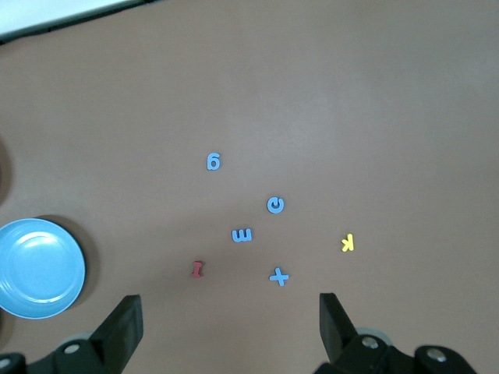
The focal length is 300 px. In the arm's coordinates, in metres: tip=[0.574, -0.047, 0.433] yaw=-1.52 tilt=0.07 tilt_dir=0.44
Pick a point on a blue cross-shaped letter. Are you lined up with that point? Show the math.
Blue cross-shaped letter: pixel (279, 276)
Going straight down, the gripper lands at: (250, 208)
Gap right in the image ≈ 0.055 m
Gap up in the image ≈ -0.135 m
Image right, in the arm's axes = (cos(yaw), sin(yaw)) = (cos(-1.52), sin(-1.52)) = (0.051, -0.999)
Image up, in the arm's axes = (-sin(yaw), cos(yaw)) = (0.999, 0.051)
Move = gap right · image right + gap up · image up = 0.055 · (0.051, -0.999) + (-0.135) · (0.999, 0.051) = (-0.132, -0.062) m
New position = tip + move = (0.574, -0.047) + (-0.132, -0.062) = (0.442, -0.109) m
Length of the move = √((-0.132)² + (-0.062)²) = 0.146 m
Lined up (within 0.02 m)? 0.146 ≥ 0.02, so no
